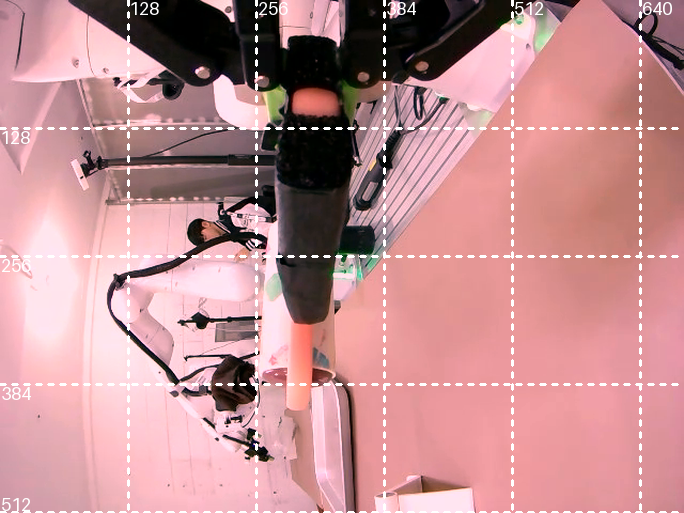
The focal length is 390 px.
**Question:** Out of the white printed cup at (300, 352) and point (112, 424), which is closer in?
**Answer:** The white printed cup at (300, 352)

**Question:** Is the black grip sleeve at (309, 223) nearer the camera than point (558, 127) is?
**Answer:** Yes

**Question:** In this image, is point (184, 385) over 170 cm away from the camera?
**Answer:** No

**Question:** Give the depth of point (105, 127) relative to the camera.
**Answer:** 326.9 cm

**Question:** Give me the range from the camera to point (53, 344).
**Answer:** 263.4 cm

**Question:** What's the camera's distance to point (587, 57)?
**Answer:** 21.3 cm

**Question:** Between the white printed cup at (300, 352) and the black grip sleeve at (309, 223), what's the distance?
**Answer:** 8.2 cm

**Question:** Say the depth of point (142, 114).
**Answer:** 327.0 cm

